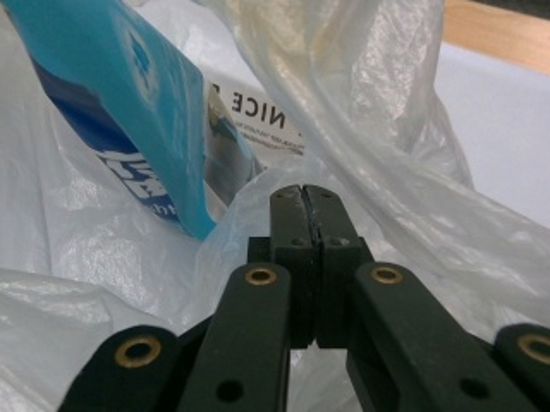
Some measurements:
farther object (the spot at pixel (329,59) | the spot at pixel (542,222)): spot at pixel (542,222)
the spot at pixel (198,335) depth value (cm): 6.5
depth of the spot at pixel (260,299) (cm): 6.7
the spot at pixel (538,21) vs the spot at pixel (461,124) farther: spot at pixel (538,21)
